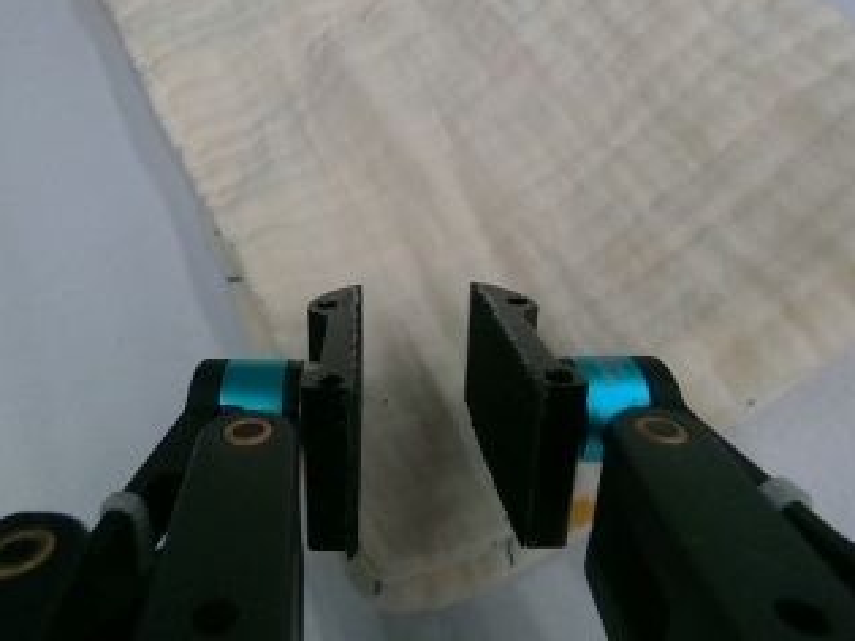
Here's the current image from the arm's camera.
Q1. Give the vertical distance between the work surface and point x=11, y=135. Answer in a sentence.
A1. It's 0.0 centimetres up.

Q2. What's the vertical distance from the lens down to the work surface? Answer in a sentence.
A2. It's 11.5 centimetres up.

